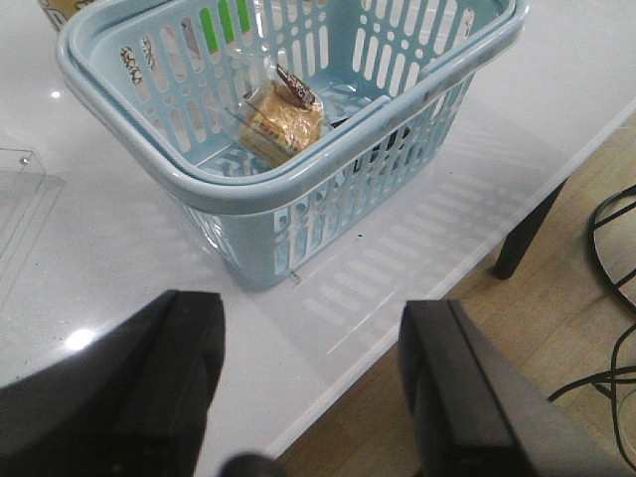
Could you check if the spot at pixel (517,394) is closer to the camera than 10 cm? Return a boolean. true
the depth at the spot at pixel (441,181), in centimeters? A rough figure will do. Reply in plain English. The estimated depth of the spot at pixel (441,181) from the camera is 51 cm.
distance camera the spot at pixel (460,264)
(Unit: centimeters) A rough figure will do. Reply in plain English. Relative to the camera, the spot at pixel (460,264) sits at a depth of 46 cm.
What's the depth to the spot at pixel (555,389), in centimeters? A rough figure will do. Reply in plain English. Relative to the camera, the spot at pixel (555,389) sits at a depth of 116 cm.
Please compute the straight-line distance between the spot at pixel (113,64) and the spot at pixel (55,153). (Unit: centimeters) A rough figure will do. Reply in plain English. A string stretched from the spot at pixel (113,64) to the spot at pixel (55,153) would measure 20 cm.
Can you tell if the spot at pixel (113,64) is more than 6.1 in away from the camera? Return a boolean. true
